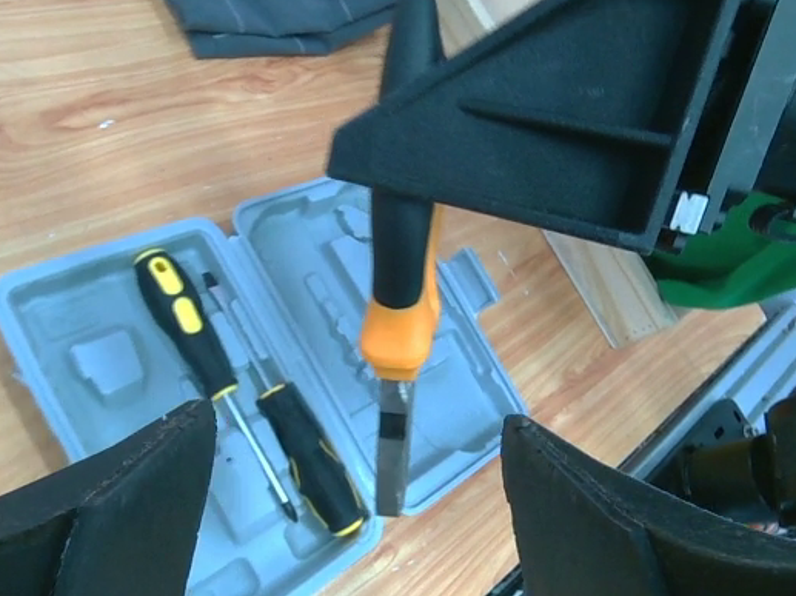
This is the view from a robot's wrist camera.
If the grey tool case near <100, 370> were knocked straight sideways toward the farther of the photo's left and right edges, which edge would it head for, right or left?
right
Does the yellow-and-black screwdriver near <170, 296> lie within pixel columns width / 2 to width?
no
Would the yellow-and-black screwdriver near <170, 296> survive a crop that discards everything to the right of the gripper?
yes
